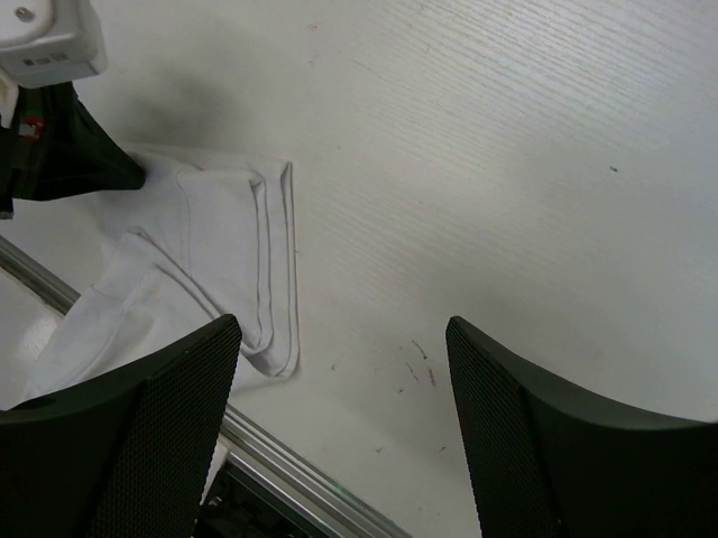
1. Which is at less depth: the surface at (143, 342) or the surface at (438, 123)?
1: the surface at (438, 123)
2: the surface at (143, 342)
1
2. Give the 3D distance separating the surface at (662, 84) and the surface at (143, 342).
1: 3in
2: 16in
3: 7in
2
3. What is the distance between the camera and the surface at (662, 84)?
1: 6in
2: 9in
2
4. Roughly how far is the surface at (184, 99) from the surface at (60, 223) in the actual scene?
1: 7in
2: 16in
1
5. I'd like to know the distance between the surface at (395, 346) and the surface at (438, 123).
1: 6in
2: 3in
1
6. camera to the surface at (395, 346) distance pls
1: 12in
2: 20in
1
